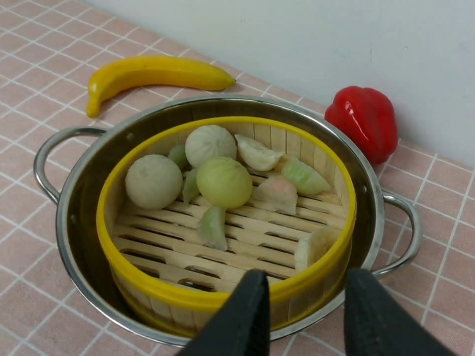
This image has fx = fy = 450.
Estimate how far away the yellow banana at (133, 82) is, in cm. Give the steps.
Real size ≈ 15.8 cm
Opposite edges: (88, 92), (213, 65)
Size in pixels = sqrt((213 - 88)^2 + (92 - 65)^2) = 128 px
Distance = focal length * real size / size in pixels = 450 * 15.8 / 128 = 55.5 cm
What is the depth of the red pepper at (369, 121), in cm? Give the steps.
Real size ≈ 9.3 cm
Opposite edges: (339, 91), (396, 147)
Size in pixels = sqrt((396 - 339)^2 + (147 - 91)^2) = 80 px
Distance = focal length * real size / size in pixels = 450 * 9.3 / 80 = 52.3 cm
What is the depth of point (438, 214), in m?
0.501
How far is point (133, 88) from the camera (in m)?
0.584
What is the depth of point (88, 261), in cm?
36.6
